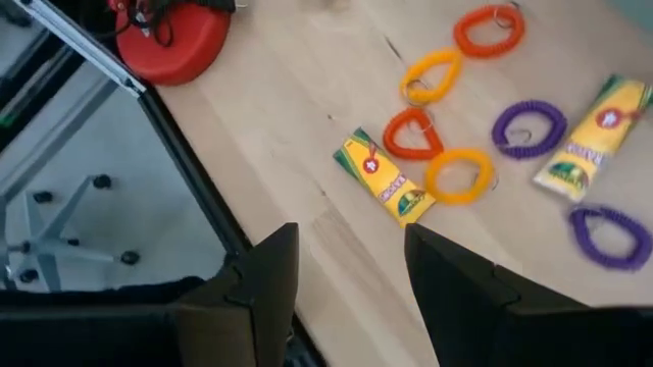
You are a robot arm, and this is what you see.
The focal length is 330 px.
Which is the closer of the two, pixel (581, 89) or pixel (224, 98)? Pixel (581, 89)
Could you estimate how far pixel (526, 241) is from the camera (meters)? 0.271 m
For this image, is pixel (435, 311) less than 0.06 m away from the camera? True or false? False
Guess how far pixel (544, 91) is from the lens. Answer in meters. 0.276 m
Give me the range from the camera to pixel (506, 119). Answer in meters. 0.279 m
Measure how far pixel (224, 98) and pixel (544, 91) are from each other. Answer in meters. 0.313 m
